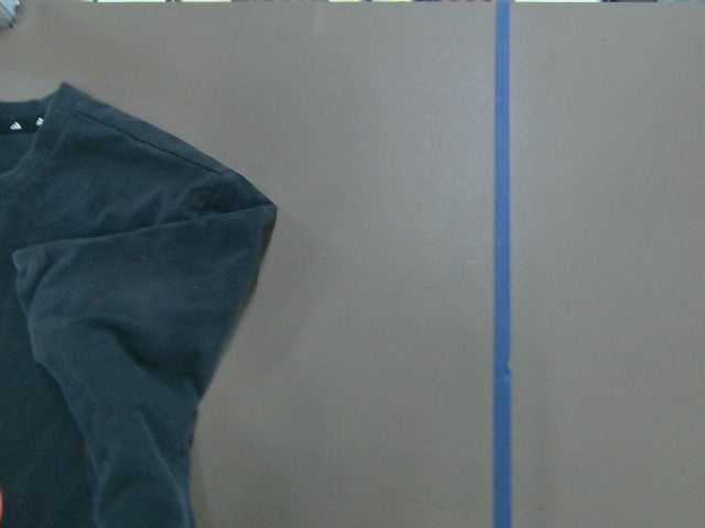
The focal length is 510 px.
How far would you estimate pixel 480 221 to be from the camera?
1.074 feet

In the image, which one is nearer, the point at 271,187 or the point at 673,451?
the point at 673,451

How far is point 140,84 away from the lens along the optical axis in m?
0.38

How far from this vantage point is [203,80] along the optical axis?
0.37m

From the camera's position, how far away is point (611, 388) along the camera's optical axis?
29.3 cm

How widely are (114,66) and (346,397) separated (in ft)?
0.98

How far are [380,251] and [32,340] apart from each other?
219 mm

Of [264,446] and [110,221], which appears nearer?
[264,446]

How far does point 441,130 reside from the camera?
0.35 metres

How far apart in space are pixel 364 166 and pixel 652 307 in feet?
0.65

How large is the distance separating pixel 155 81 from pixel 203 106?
4.4 cm

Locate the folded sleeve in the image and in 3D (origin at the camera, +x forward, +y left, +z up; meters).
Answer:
(121,331), at (0.285, 0.130, -0.039)

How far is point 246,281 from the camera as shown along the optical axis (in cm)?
30.9

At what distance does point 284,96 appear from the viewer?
365 mm

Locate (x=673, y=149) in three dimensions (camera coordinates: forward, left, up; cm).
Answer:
(33.3, -21.0, 7.4)

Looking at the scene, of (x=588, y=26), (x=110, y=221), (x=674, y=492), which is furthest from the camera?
(x=588, y=26)

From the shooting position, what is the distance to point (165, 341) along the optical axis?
288mm

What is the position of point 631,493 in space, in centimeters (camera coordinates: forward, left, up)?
(27.6, -15.1, -12.6)
